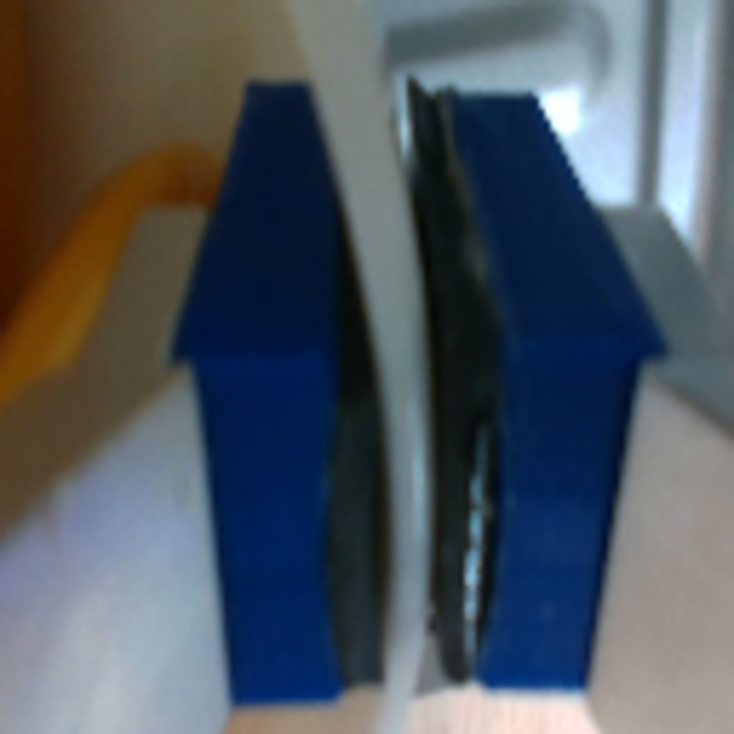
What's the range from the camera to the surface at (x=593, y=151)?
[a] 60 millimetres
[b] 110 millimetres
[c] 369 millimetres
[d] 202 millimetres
[d] 202 millimetres
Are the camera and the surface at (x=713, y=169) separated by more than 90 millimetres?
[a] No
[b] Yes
[b] Yes
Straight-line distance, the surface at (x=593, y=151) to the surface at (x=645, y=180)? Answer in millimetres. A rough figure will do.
17 millimetres
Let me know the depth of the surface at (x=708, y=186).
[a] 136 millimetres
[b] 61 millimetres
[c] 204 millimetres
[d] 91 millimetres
[c] 204 millimetres
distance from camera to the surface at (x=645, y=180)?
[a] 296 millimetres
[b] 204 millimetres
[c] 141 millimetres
[b] 204 millimetres
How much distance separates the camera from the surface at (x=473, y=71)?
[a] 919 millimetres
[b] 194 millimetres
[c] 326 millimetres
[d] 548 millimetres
[b] 194 millimetres
